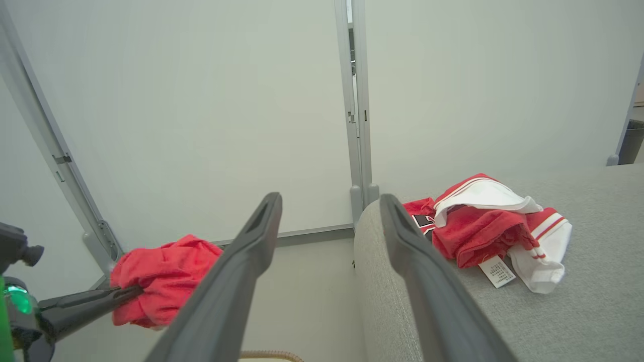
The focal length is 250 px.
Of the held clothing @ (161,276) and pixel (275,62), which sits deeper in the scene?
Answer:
Pixel (275,62)
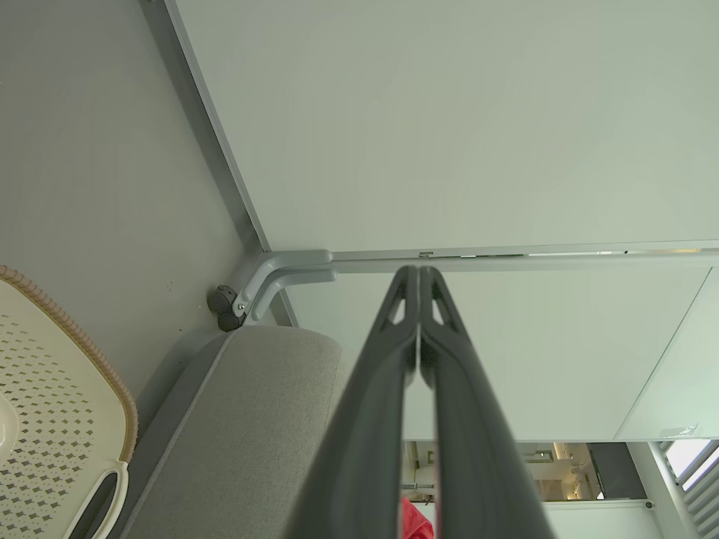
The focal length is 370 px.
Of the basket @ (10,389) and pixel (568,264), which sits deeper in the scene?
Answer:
Pixel (568,264)
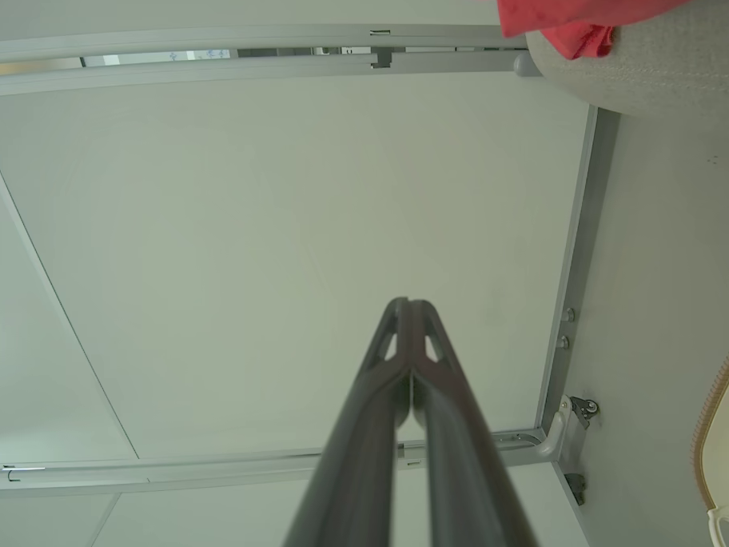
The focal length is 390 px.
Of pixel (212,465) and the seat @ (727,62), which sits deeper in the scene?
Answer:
Pixel (212,465)
